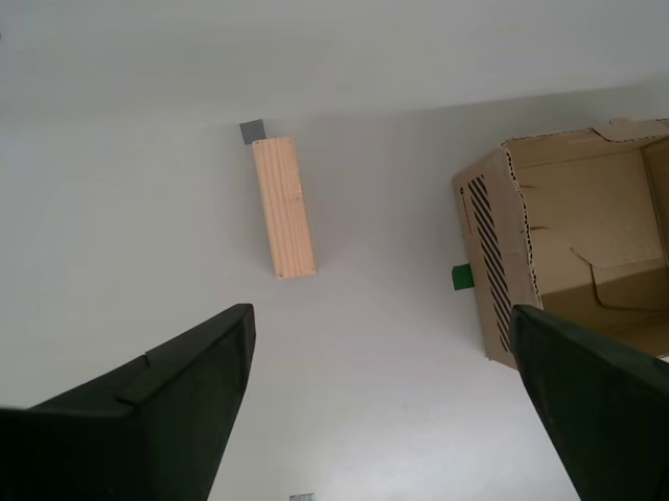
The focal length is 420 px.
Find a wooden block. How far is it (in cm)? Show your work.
Location: (277, 166)
Edges: (272, 139), (296, 277)
Span in the image = √((296 - 272)² + (277 - 139)²) = 140 px
True span ≈ 12.1 cm
Depth = focal length × true span / span in the image = 420 × 12.1 / 140 = 36.3 cm
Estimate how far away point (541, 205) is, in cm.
44.3
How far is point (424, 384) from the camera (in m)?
0.41
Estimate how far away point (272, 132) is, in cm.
41.9
